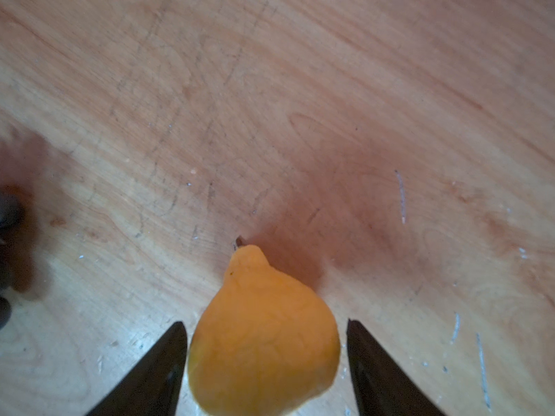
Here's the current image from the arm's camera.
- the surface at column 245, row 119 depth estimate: 4.8 inches
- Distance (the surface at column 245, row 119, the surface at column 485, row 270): 5.5 inches
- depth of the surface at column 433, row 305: 4.8 inches
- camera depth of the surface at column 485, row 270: 4.8 inches
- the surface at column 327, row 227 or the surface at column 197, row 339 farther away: the surface at column 327, row 227
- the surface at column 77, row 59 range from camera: 4.9 inches
